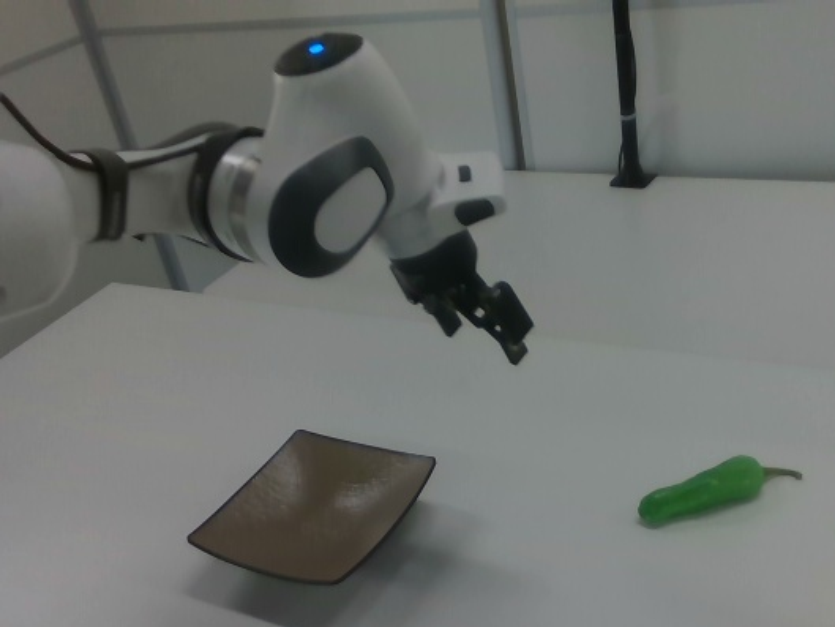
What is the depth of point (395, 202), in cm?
76.7
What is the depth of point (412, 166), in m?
0.760
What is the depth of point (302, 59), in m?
0.704
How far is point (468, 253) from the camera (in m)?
0.846
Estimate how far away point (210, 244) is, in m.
0.759
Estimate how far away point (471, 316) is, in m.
0.882
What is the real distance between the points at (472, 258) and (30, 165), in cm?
39.3
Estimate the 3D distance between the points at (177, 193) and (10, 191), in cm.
21.5
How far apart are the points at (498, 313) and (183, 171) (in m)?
0.285
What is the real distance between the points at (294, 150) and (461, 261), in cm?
20.1
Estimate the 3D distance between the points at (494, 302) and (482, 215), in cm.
8.4
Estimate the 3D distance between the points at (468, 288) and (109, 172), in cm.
31.2
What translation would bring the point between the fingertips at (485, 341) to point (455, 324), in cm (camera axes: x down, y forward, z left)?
-1.9, 2.4, 3.1
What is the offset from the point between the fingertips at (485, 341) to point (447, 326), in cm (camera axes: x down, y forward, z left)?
-1.7, 1.6, 3.9
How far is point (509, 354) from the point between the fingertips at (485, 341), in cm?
5.4
